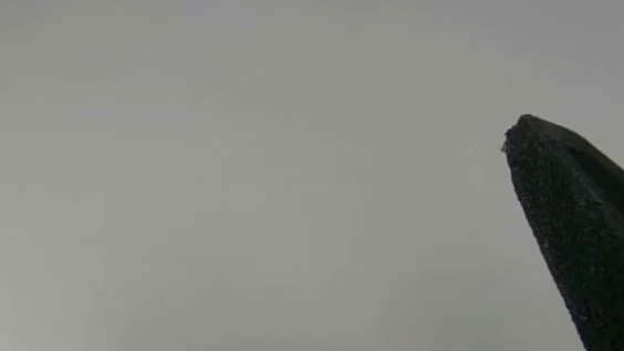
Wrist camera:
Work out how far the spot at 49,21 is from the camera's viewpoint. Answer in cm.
The camera is 39.1 cm from the spot at 49,21.
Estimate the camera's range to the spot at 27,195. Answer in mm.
Close to 291 mm.
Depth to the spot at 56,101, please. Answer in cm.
Close to 34.0 cm.
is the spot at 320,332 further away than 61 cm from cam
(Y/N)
N
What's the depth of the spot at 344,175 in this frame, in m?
Close to 0.317 m.
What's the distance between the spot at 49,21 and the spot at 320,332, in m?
roughly 0.250 m
